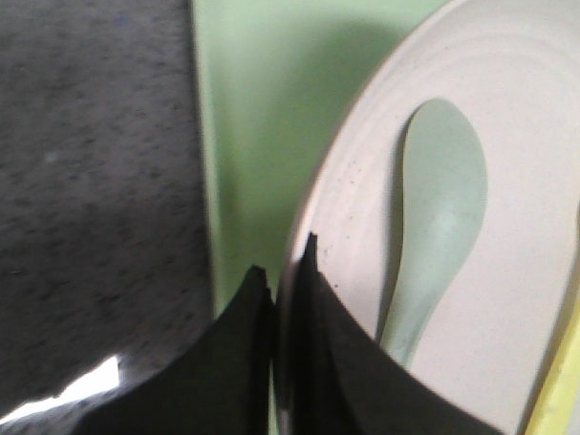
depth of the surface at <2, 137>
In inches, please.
6.5
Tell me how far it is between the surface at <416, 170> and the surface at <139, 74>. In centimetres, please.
11.8
